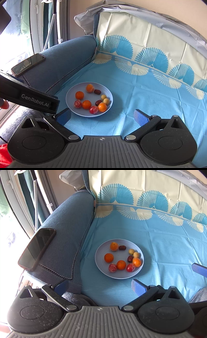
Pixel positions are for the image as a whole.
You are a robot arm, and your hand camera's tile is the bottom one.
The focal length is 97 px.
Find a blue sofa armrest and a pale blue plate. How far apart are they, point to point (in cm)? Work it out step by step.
Blue sofa armrest: at (67, 237), depth ≈ 33.0 cm
Pale blue plate: at (101, 260), depth ≈ 38.2 cm
Difference across the image ≈ 14.9 cm
Depth difference = 38.2 - 33.0 = 5.2 cm
Total distance = √(difference across the image² + depth difference²) = √(14.9² + 5.2²) = 15.8 cm
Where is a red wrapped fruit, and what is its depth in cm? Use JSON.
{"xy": [112, 268], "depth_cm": 34.4}
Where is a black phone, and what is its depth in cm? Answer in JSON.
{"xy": [37, 249], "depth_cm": 24.4}
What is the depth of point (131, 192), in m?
0.547
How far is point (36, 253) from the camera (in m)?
0.236
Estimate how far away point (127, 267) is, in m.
0.345
